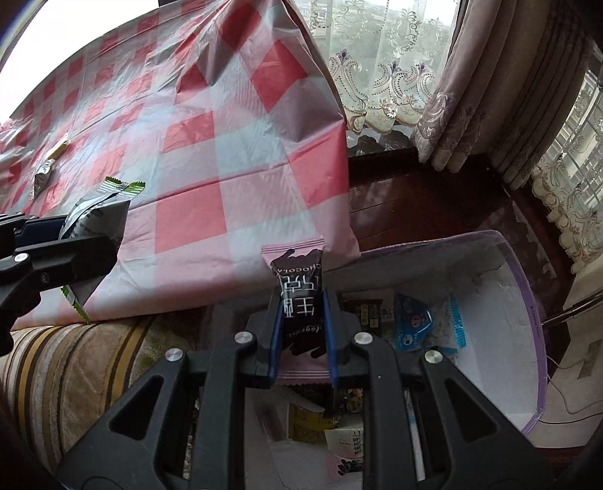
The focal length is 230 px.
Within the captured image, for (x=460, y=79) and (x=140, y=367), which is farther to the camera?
(x=460, y=79)

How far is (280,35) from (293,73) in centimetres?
5.2

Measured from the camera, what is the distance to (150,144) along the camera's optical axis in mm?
194

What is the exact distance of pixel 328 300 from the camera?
10.6 centimetres

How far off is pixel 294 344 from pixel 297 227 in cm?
7.4

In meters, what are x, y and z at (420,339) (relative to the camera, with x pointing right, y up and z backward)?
(0.129, -0.117, -0.218)

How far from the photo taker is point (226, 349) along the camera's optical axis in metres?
0.071

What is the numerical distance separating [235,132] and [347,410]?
29.0cm

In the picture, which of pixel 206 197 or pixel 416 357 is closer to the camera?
pixel 416 357

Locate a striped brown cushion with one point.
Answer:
(75,357)

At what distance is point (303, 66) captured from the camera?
0.536ft

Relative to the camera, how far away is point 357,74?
0.721m

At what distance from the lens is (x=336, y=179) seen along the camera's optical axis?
0.156m

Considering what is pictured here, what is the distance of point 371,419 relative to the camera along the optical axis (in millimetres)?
45

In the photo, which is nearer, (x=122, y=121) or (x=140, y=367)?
(x=140, y=367)

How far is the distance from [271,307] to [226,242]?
0.062 m

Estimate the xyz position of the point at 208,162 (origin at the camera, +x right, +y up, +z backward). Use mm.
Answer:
(-83, 61, -179)

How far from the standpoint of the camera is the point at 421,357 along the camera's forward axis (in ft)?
0.214
